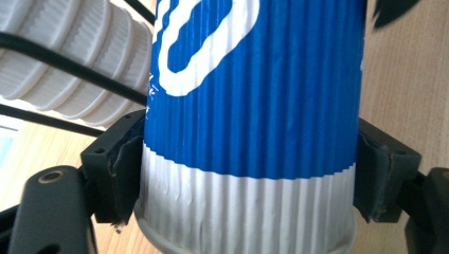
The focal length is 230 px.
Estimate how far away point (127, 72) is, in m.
0.13
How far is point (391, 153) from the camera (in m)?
0.06
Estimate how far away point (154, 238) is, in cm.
6.3
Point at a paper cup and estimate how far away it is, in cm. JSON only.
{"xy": [254, 106], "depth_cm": 4.9}
